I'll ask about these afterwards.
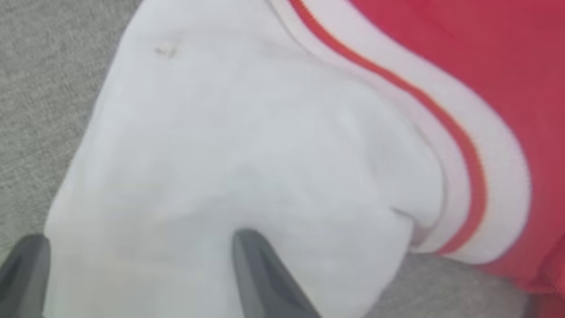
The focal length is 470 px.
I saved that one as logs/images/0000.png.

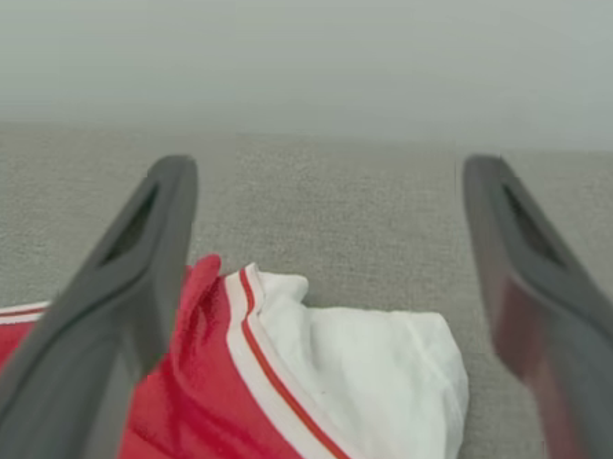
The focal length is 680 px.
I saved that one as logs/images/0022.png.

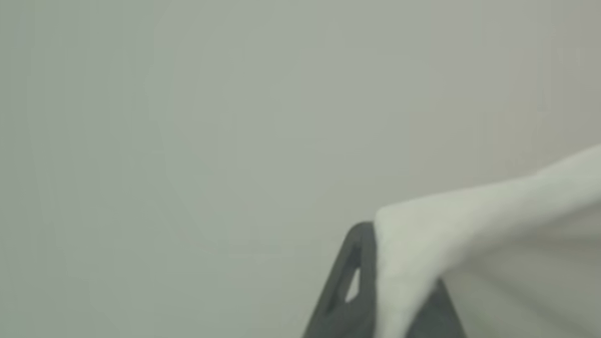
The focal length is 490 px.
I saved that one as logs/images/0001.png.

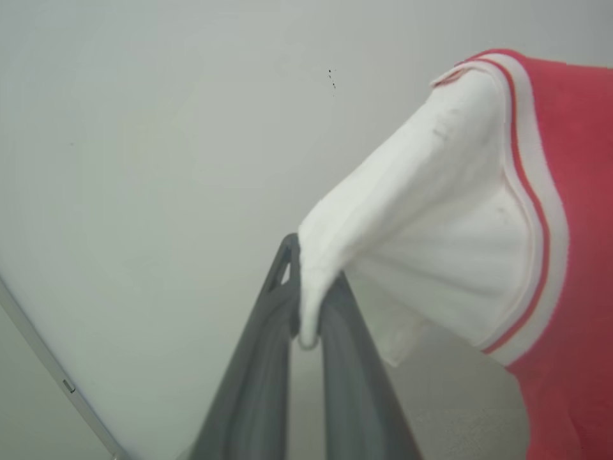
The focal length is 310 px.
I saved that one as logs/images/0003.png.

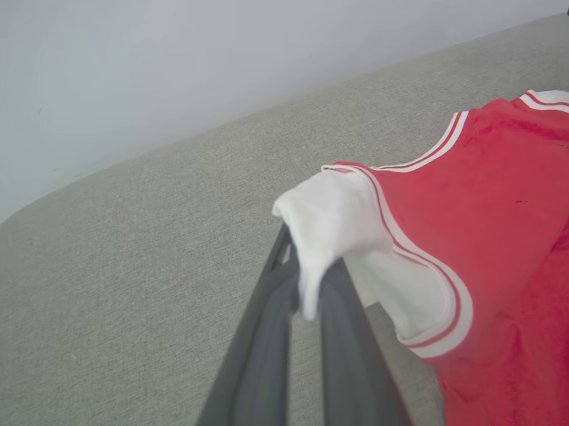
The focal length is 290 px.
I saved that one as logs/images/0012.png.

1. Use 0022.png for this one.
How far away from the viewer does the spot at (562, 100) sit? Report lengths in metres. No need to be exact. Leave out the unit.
0.58
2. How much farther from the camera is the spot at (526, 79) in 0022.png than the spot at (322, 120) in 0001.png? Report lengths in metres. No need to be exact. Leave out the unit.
0.29
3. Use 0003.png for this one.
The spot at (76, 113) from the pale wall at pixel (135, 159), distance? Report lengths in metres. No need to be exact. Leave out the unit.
0.13
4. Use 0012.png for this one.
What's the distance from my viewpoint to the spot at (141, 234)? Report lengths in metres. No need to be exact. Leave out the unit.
0.31
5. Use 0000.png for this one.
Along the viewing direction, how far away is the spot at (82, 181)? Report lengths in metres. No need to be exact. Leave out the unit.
0.11
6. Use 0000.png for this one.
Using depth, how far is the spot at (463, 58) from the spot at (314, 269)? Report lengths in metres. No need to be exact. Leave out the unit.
0.08
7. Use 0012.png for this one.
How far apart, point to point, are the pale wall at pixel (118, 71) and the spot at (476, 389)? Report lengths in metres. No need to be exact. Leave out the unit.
0.61
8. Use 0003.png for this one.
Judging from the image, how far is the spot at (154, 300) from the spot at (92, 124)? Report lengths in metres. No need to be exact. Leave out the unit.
0.36
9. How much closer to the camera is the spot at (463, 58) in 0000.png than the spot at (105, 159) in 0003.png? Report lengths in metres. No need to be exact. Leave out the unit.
0.44
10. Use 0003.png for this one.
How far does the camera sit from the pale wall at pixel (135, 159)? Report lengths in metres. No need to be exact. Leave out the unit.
0.60
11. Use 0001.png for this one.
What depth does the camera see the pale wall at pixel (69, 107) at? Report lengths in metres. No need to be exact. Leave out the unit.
0.31
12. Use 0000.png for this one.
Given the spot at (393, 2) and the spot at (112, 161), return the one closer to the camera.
spot at (112, 161)
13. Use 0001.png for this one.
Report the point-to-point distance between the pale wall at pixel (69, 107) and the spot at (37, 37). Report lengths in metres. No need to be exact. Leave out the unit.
0.04
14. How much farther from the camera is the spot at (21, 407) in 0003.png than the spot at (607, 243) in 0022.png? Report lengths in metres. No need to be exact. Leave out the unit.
0.22
